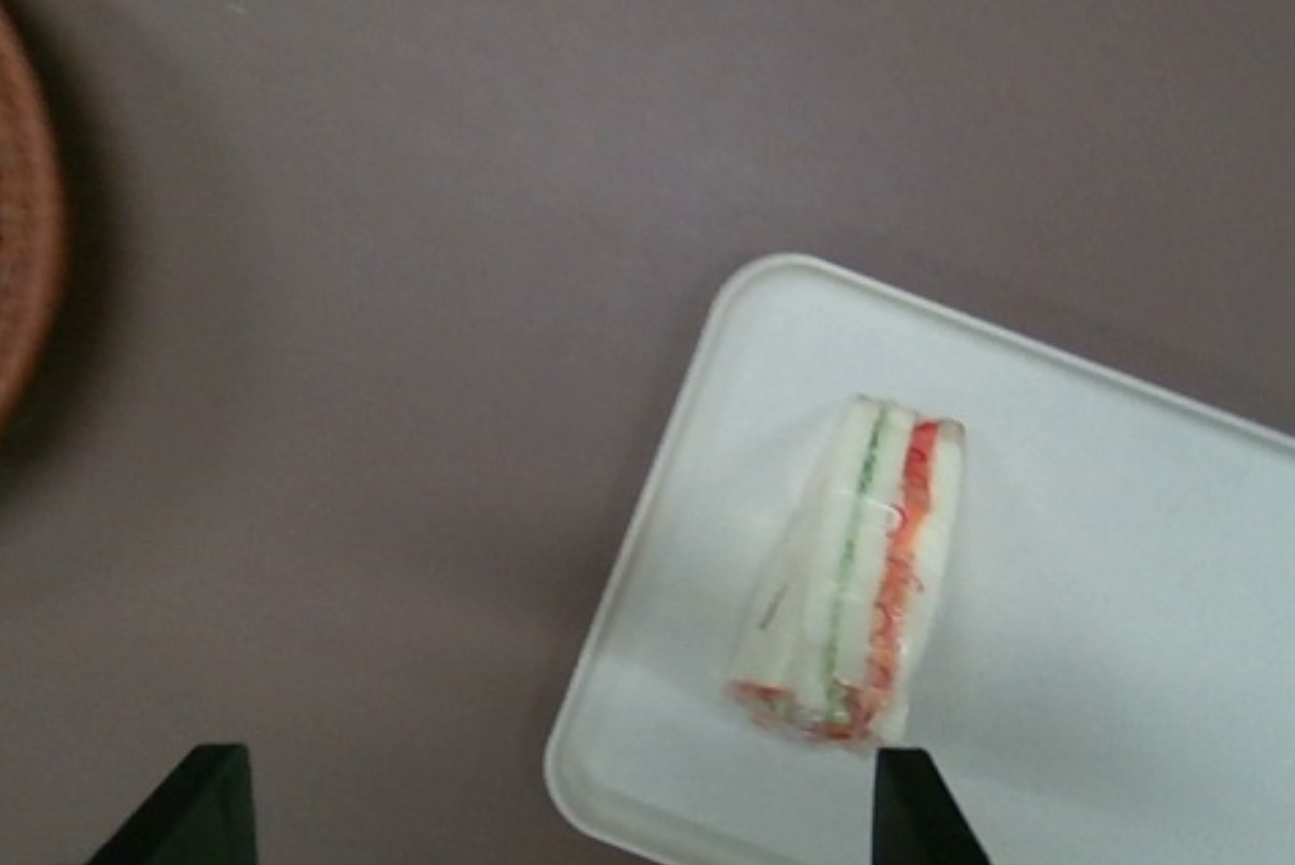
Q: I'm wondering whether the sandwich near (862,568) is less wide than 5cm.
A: No.
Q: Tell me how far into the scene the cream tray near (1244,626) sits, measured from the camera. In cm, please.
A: Its depth is about 44.0cm.
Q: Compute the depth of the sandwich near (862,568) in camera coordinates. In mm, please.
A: 389mm or so.
